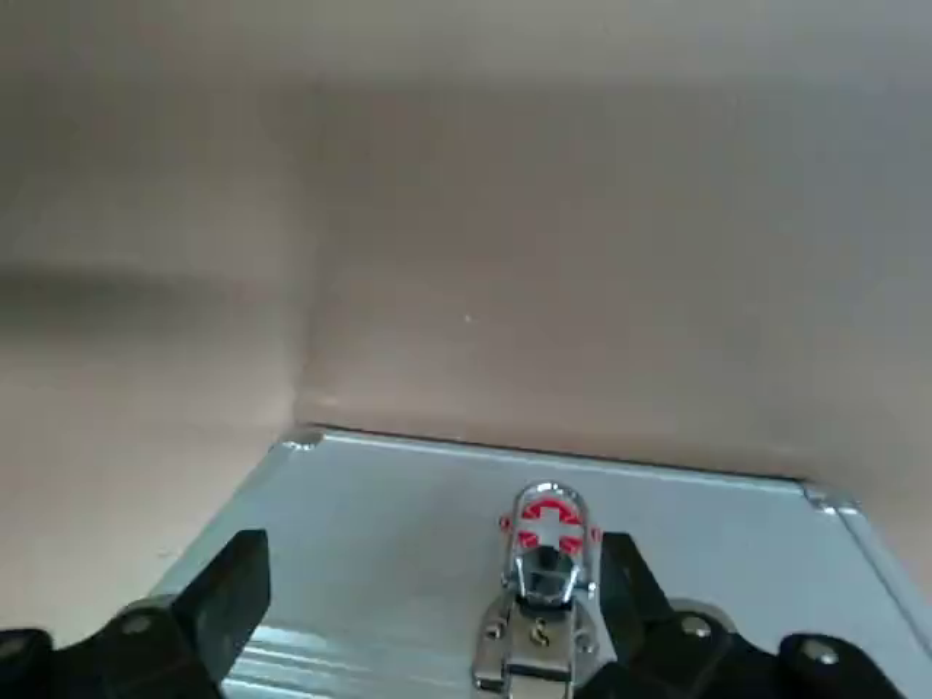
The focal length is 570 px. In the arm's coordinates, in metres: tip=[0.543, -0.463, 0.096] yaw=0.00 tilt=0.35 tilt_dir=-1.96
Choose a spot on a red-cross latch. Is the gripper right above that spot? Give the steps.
Red-cross latch: pixel (548, 527)
Spot straight below the gripper: (484, 376)
Error right in the image ≈ 0.031 m
Error up in the image ≈ -0.031 m
Image right, in the arm's axes = (cos(yaw), sin(yaw)) = (cos(0.00), sin(0.00)) = (1.000, 0.000)
Image up, in the arm's axes = (-sin(yaw), cos(yaw)) = (0.000, 1.000)
Move = error right × image right + error up × image up = 0.031 × (1.000, 0.000) + (-0.031) × (0.000, 1.000) = (0.031, -0.031) m
Target = tip + move = (0.543, -0.463) + (0.031, -0.031) = (0.574, -0.494) m
Length of the move = √(0.031² + (-0.031)²) = 0.044 m
Lined up (within 0.02 m)? 0.044 ≥ 0.02, so no
